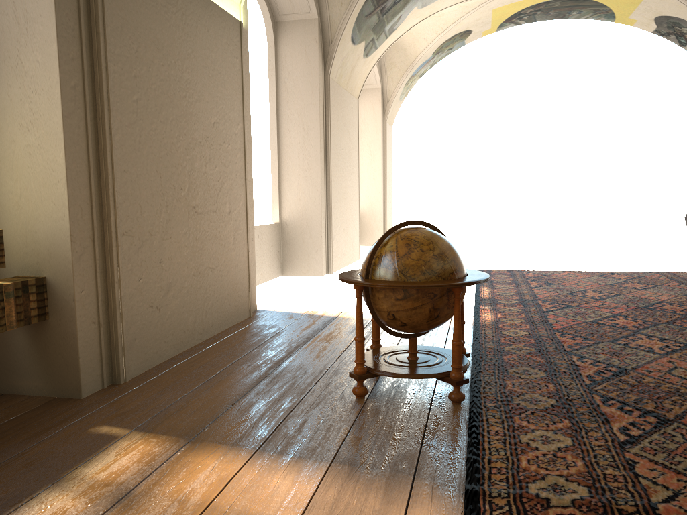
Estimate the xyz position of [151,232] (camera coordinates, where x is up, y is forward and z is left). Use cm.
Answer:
(36, 582, 188)

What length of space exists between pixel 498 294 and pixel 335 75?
245 inches

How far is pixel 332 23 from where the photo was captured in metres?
12.1

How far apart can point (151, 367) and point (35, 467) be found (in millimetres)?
2186

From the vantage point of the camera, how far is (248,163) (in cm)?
847

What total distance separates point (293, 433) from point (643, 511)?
2207mm

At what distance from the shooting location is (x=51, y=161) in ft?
15.6

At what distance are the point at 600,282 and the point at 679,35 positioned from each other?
12171 millimetres

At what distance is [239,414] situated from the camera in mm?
4569

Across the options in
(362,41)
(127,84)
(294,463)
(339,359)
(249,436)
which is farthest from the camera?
(362,41)

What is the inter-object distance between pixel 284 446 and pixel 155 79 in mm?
3879

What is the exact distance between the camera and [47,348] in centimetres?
498

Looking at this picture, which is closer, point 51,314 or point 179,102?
point 51,314

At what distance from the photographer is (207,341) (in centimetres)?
692

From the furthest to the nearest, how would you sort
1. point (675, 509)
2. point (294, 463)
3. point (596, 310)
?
1. point (596, 310)
2. point (294, 463)
3. point (675, 509)

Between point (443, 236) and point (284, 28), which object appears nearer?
point (443, 236)

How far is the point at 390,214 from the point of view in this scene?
21.3m

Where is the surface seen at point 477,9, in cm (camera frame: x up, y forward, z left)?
(758, 1736, -391)

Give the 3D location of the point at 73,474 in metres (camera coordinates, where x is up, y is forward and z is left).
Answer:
(-1.24, 3.60, 1.63)

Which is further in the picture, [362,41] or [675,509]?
[362,41]

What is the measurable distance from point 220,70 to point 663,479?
20.7ft

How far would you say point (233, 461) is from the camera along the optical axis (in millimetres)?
3750

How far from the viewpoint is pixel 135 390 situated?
17.0ft
